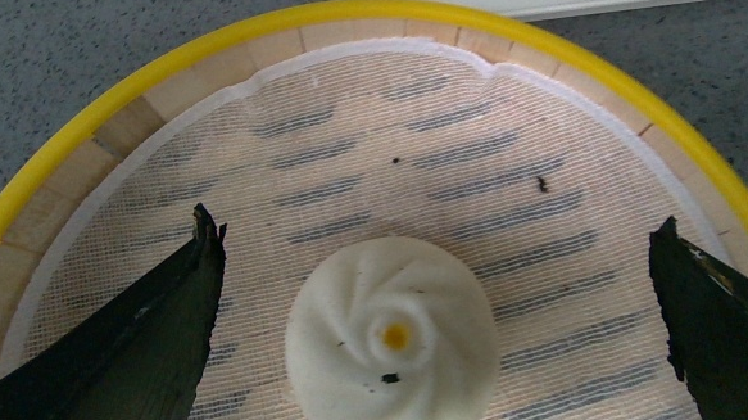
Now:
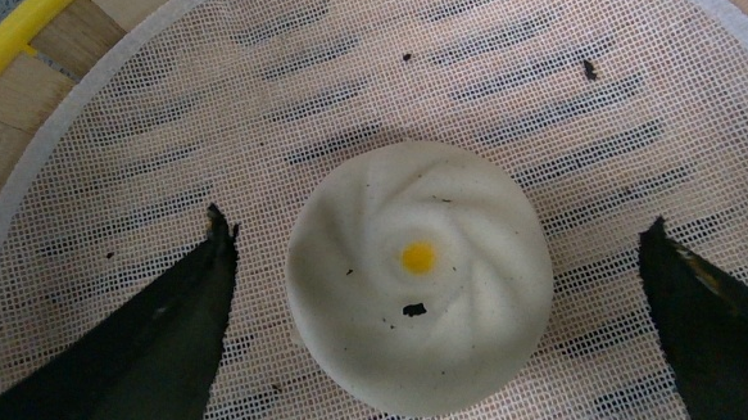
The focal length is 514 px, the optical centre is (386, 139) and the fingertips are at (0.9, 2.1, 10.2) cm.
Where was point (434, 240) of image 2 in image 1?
[409, 324]
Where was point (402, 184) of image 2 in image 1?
[386, 275]
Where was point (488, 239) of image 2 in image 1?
[451, 324]
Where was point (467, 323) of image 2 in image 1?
[431, 391]
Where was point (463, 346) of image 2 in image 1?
[426, 410]
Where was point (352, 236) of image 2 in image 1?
[344, 315]
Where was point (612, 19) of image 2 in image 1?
[563, 145]
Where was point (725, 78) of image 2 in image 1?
[645, 203]
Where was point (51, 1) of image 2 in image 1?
[116, 102]
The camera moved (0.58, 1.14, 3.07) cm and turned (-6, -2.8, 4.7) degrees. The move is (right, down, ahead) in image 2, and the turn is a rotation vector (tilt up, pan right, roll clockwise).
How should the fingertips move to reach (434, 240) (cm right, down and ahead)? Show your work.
Same point in image 1: (409, 324)
Lens distortion: small
With the camera's turn undone = (409, 324) rotated by (6, 2.8, -4.7) degrees = (446, 262)
Disparity in y = 262 - 240 = 22 px
Pixels from centre = 262 - 139 = 123 px
Depth = (focal length * move down - pixels from centre * move ahead) / disparity = (514 * 1.14 - 123 * 3.07) / 22 = (585.96 - 377.61) / 22 = 208.35 / 22 = 9.5 cm
Right of the camera = (x - centre x) * depth / focal length = (434 - 386) * 9.5 / 514 = 0.9 cm
Down from the camera = (y - centre y) * depth / focal length = (240 - 139) * 9.5 / 514 = 1.9 cm
From the fingertips = (right, down, depth) - fingertips = (0.9, 1.9, 9.5) - (0.9, 2.1, 10.2) = (0.0, -0.2, -0.7) cm
Between the fingers? yes
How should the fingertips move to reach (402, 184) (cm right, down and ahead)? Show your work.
Same point in image 1: (386, 275)
Lens distortion: small
With the camera's turn undone = (386, 275) rotated by (6, 2.8, -4.7) degrees = (420, 218)
Disparity in y = 218 - 184 = 34 px
Pixels from centre = 218 - 139 = 79 px
Depth = (focal length * move down - pixels from centre * move ahead) / disparity = (514 * 1.14 - 79 * 3.07) / 34 = (585.96 - 242.53) / 34 = 343.43 / 34 = 10.1 cm
Right of the camera = (x - centre x) * depth / focal length = (402 - 386) * 10.1 / 514 = 0.3 cm
Down from the camera = (y - centre y) * depth / focal length = (184 - 139) * 10.1 / 514 = 0.9 cm
From the fingertips = (right, down, depth) - fingertips = (0.3, 0.9, 10.1) - (0.9, 2.1, 10.2) = (-0.6, -1.2, -0.1) cm
Between the fingers? maybe
